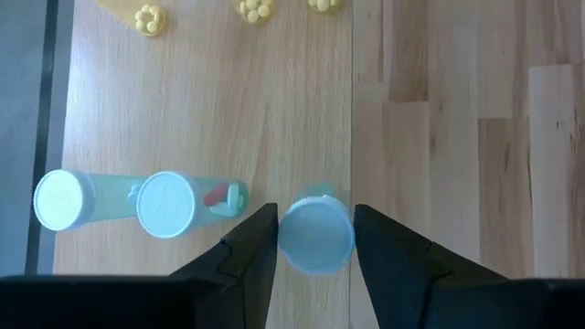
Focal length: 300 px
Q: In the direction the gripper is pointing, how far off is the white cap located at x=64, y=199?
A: ~1.7 centimetres
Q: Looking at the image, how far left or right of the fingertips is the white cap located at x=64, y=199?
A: left 10.9 centimetres
